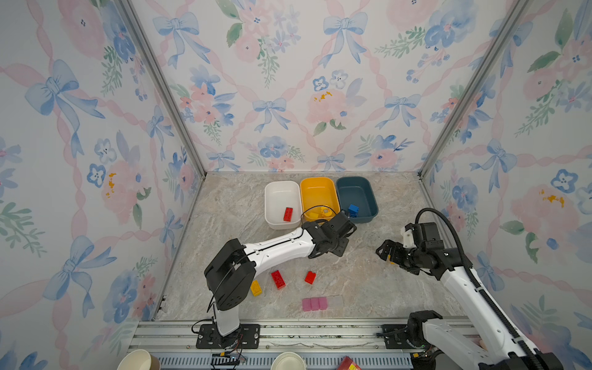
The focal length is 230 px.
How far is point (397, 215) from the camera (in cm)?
106.9
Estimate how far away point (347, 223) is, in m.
0.65
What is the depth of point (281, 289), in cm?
85.1
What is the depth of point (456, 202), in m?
1.02
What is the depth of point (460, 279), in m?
0.51
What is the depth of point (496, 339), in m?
0.42
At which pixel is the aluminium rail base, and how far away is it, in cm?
(375, 338), 76.7 cm
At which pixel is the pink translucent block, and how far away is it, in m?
(335, 302), 0.823 m
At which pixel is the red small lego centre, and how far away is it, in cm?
(310, 276), 88.1 cm
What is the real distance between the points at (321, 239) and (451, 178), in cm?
79.7
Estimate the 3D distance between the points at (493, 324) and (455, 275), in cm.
10.4
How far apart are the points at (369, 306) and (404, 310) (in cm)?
12.4
